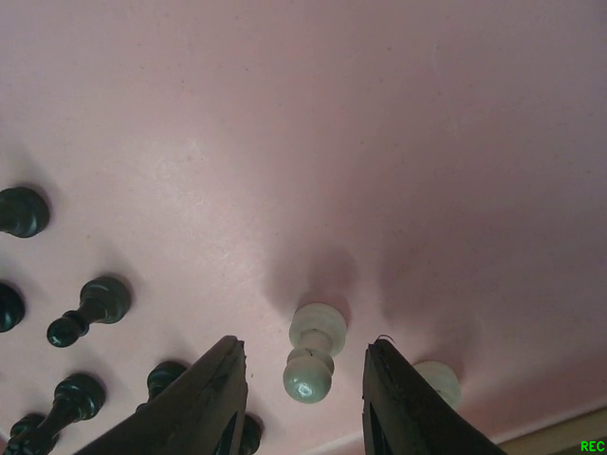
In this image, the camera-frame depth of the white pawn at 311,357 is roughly 87 millimetres.
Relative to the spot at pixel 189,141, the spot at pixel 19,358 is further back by 37 millimetres.
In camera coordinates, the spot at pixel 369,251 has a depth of 101 millimetres.
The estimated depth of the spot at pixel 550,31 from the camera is 79 millimetres.
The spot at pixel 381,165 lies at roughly 93 millimetres from the camera.
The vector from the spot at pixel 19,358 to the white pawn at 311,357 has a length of 121 millimetres.
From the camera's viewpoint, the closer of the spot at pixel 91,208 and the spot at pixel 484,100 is the spot at pixel 484,100.
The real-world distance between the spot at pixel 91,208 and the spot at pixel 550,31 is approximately 127 millimetres.
